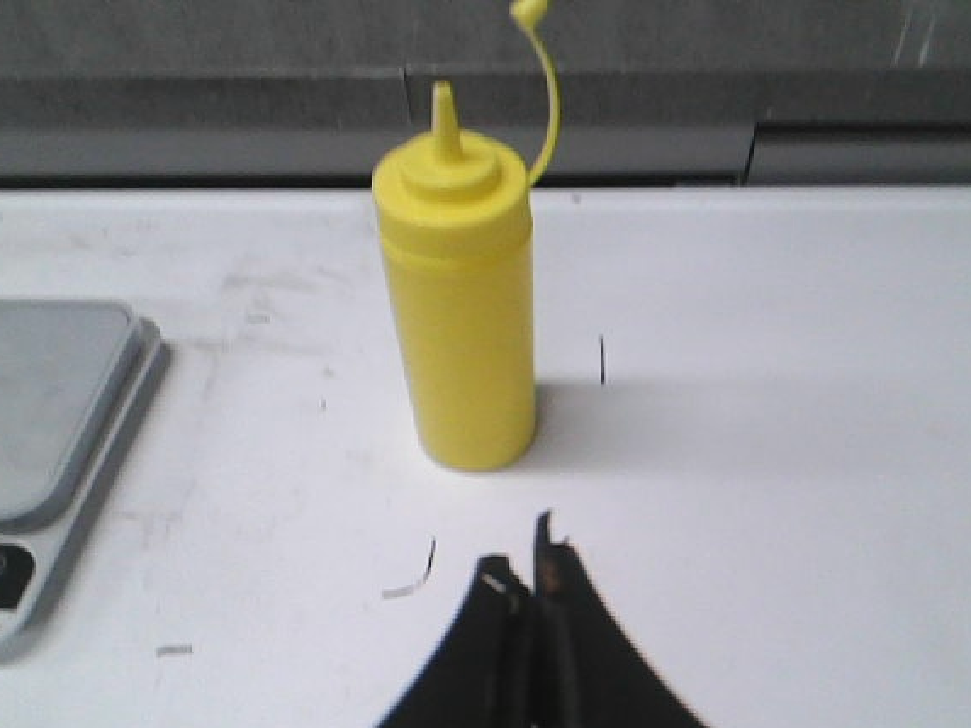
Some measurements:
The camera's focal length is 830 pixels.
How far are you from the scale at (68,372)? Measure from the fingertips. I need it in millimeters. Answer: 387 millimetres.
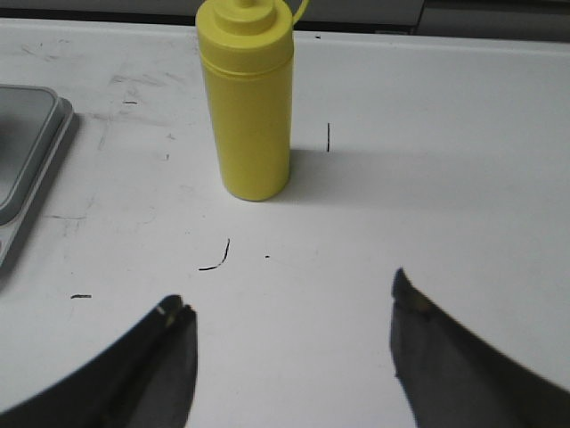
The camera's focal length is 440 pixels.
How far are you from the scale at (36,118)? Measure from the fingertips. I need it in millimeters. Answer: 369 millimetres.
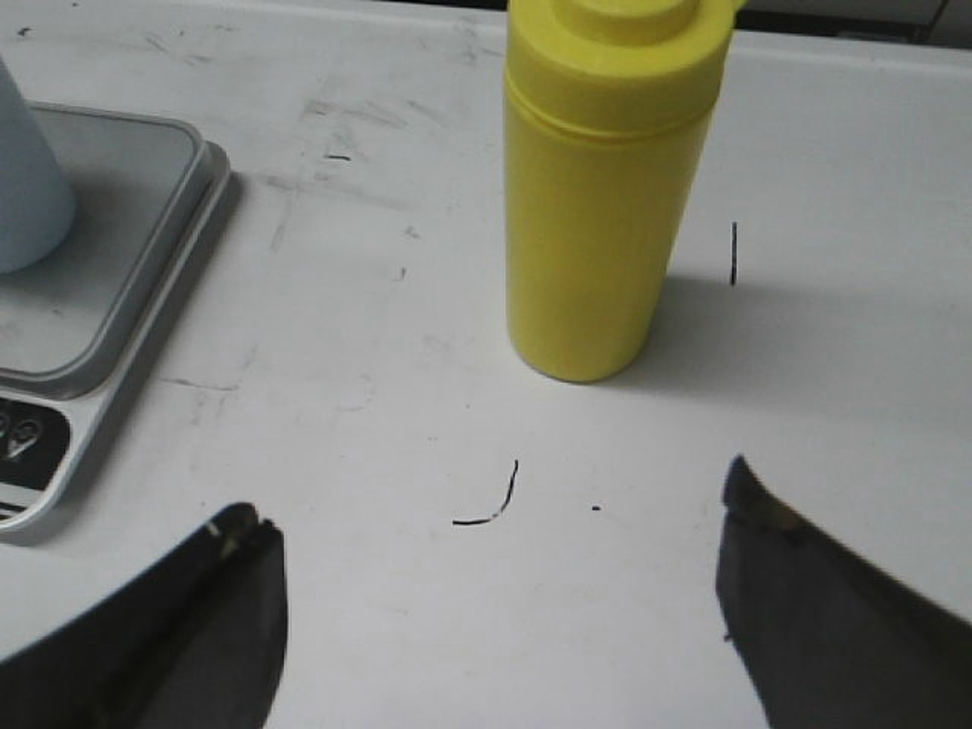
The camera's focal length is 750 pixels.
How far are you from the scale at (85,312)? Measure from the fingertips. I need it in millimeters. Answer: 255 millimetres.
